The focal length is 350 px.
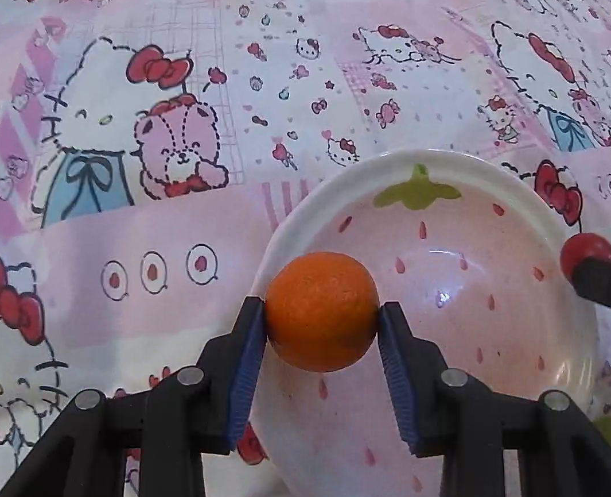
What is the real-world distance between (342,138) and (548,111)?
0.580ft

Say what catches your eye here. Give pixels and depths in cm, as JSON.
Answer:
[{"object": "tangerine", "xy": [322, 311], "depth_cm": 10.6}]

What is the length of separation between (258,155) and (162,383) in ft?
0.390

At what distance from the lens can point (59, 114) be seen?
0.159 m

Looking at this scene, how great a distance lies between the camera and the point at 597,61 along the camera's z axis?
247mm

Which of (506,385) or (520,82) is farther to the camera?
(520,82)

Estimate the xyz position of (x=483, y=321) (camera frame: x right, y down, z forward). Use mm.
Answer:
(98, 42, 176)

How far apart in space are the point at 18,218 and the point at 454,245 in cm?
23.4

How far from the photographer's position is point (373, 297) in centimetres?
11.5

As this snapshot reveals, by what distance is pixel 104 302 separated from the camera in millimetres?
145

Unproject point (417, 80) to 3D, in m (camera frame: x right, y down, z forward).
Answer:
(0.072, -0.107, 0.201)

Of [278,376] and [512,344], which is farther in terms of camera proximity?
[512,344]

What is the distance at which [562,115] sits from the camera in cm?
21.0

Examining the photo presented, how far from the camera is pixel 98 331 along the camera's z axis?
0.468 ft

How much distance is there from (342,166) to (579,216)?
0.169 m

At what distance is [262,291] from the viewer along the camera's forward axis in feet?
0.466

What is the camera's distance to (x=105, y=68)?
0.571ft

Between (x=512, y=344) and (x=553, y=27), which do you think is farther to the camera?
(x=553, y=27)
